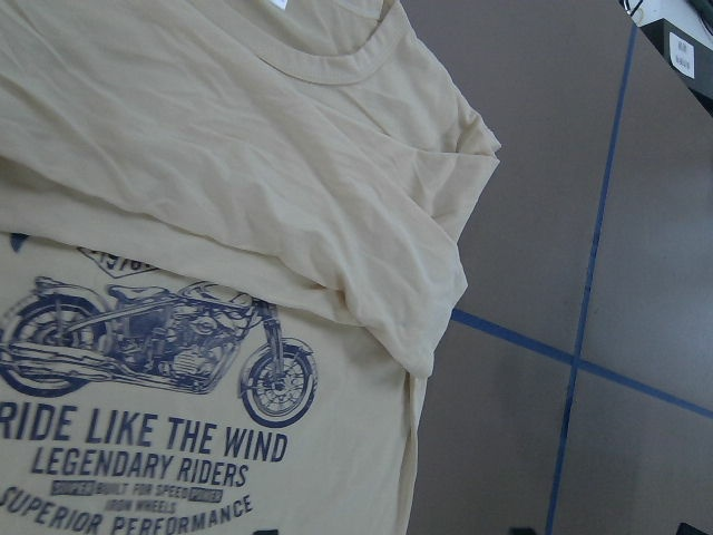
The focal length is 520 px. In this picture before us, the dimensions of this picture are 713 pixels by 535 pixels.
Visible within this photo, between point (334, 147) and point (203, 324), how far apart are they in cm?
14.1

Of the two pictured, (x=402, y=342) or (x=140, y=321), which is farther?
(x=402, y=342)

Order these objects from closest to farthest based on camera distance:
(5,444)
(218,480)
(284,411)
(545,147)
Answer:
(5,444)
(218,480)
(284,411)
(545,147)

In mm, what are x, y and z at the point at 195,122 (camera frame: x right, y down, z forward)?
(-90, -83, 289)

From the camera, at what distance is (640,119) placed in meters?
0.598

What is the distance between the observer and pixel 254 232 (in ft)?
0.999

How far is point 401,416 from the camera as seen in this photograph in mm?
376

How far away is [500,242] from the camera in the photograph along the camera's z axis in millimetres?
449

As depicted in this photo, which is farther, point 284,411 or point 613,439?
point 613,439

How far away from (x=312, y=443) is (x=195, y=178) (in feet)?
0.585

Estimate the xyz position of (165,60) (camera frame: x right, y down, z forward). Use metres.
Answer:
(-0.104, -0.113, 0.280)

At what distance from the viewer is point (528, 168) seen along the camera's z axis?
0.474 metres

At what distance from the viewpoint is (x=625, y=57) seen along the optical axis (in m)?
0.580

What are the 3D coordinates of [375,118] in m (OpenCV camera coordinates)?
(0.013, -0.107, 0.367)

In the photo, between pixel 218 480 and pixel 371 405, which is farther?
pixel 371 405

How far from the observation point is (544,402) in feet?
1.580

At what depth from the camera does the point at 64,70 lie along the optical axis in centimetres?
25.1

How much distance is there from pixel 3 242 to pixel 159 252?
69mm

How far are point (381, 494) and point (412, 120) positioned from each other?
0.887 ft

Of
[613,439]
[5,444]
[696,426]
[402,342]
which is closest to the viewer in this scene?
[5,444]

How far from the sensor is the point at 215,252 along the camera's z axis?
294mm

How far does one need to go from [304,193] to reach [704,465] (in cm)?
69.3

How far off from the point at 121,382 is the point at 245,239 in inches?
3.99
